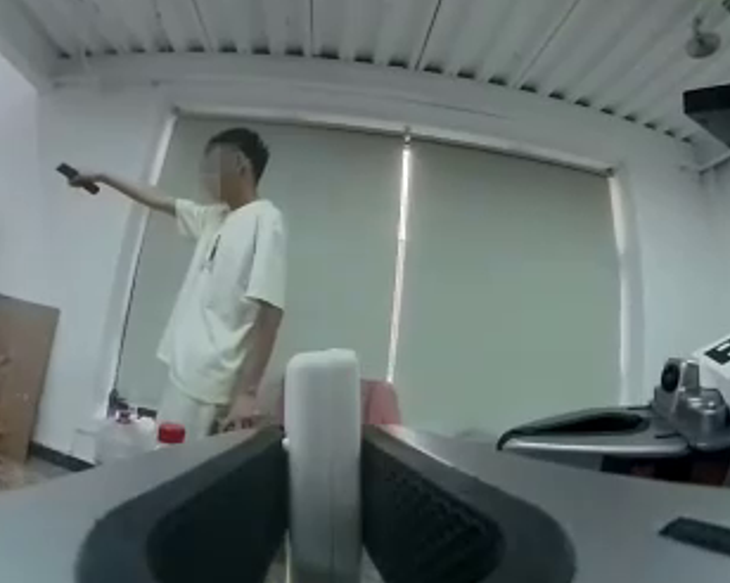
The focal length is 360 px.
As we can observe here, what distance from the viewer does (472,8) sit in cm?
163.8

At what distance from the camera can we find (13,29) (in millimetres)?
1334

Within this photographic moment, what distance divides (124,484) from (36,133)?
3.220 m

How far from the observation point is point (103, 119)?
1.974 m

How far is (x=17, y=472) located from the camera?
1383 mm

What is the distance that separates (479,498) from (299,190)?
237.9cm

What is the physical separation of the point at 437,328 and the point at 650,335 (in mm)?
1583

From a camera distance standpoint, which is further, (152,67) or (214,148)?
(152,67)

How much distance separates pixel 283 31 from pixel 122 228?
1.638m

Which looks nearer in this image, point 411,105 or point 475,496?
point 475,496

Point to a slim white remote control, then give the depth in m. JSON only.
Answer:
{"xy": [323, 560], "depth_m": 0.090}

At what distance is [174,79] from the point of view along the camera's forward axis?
2008 mm

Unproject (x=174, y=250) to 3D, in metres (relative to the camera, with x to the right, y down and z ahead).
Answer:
(-1.242, -0.257, 2.126)

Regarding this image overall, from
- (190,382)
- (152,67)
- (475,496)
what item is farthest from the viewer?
(152,67)

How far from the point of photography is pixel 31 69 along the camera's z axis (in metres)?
1.659

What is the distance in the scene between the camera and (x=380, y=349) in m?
2.245

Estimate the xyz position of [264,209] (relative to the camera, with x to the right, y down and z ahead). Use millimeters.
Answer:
(-324, -264, 1105)

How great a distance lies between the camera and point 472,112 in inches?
90.19
